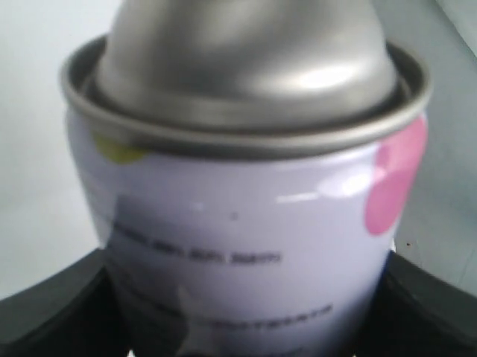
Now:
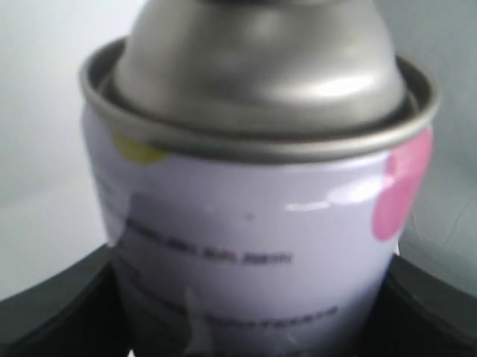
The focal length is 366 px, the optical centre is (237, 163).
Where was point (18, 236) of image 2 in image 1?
[42, 276]
